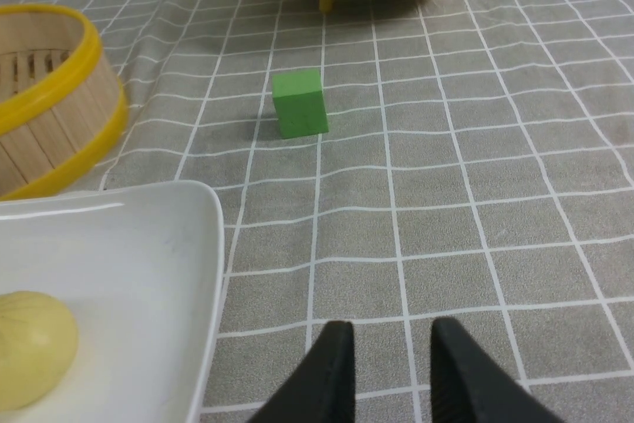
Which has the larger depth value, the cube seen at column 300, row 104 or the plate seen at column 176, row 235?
cube

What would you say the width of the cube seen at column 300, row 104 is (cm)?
3.6

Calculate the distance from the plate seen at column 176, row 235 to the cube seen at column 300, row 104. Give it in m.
0.132

